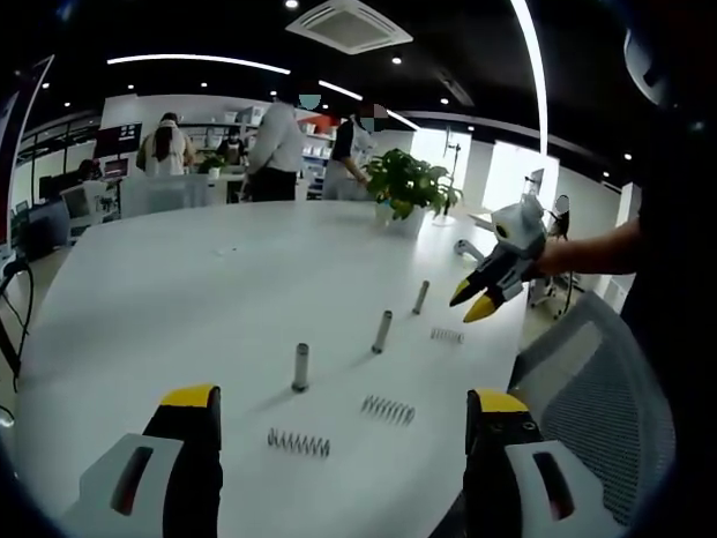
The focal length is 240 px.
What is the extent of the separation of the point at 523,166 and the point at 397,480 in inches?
208.53

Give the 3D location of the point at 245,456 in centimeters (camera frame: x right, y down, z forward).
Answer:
(-9.0, 15.1, 13.8)

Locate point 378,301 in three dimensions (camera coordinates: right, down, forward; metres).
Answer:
(0.034, 0.057, 0.421)

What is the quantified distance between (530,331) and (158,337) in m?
2.80

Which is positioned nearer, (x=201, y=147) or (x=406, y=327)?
(x=406, y=327)

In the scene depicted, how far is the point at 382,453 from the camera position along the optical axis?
0.17 m

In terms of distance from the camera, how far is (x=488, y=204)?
438.9 cm

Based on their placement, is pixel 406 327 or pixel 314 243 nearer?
pixel 406 327

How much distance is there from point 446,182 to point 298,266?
0.67 meters

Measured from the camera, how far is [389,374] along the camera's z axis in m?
0.27

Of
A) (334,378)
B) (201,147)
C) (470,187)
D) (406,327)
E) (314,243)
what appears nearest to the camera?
(334,378)

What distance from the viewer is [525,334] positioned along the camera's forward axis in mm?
1981

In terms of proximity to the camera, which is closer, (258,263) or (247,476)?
(247,476)

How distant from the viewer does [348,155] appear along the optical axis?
5.034 feet

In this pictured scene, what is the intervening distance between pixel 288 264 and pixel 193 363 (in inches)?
12.15

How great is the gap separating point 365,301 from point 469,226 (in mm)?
1560

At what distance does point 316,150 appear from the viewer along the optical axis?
4.71 meters

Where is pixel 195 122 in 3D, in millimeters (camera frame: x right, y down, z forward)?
(-3044, -2830, 3264)

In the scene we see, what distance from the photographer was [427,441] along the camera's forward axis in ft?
0.60

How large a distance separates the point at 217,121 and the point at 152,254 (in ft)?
15.74

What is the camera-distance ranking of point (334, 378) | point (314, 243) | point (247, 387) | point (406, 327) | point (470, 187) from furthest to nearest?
point (470, 187) > point (314, 243) > point (406, 327) > point (334, 378) > point (247, 387)

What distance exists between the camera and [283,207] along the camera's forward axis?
109.1cm

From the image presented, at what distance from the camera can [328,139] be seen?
4.83 meters
